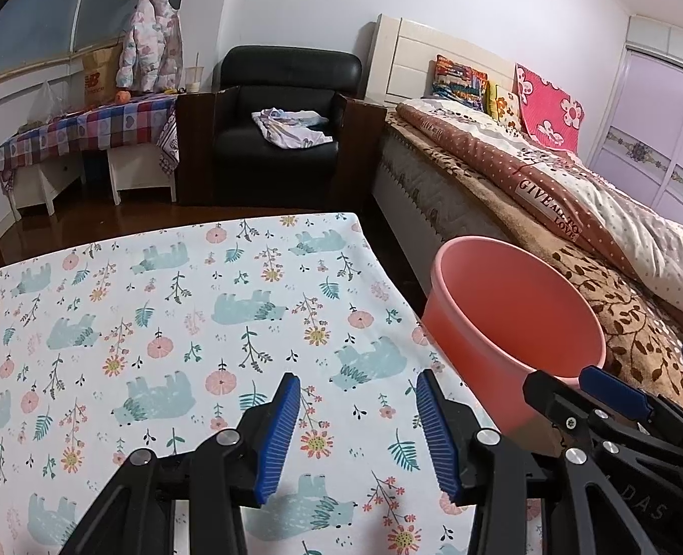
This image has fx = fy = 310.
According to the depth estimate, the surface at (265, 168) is 123.5 centimetres from the camera.
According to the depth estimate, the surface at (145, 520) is 4.2 centimetres from the camera.
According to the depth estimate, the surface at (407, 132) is 108.3 centimetres from the camera.
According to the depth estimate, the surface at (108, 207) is 125.3 centimetres from the camera.
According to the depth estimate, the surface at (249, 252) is 31.7 centimetres from the camera.
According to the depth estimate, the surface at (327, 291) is 29.0 centimetres from the camera.
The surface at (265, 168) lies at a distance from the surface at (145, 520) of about 133.2 centimetres.
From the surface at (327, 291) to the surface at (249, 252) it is 9.8 centimetres.
